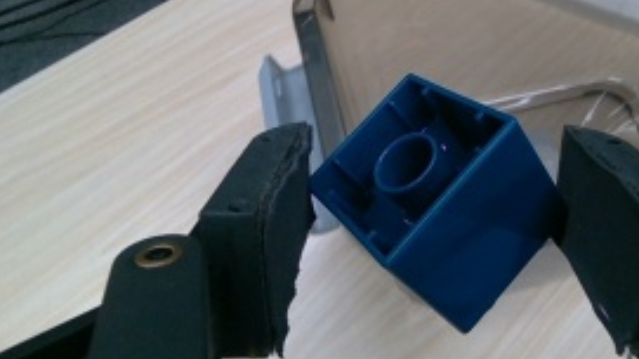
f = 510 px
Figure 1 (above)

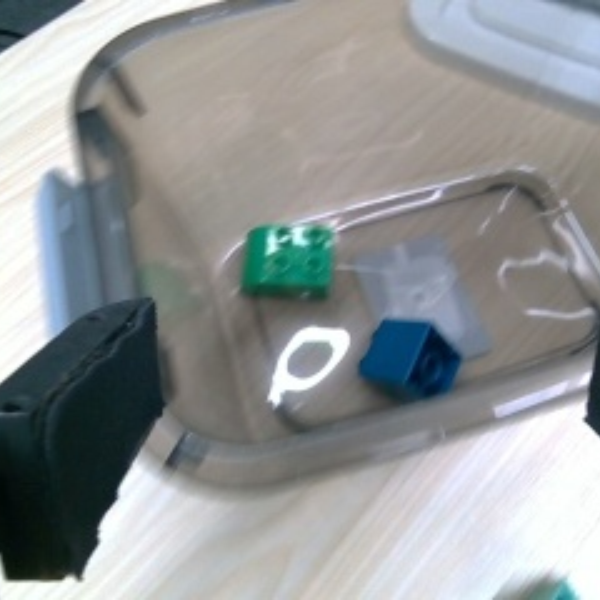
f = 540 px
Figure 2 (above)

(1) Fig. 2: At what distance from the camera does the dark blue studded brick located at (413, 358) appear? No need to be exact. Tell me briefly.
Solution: Close to 239 mm.
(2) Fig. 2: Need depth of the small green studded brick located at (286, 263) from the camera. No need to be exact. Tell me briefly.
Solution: About 271 mm.
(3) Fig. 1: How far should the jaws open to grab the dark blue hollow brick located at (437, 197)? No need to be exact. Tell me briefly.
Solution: That'd be about 44 mm.
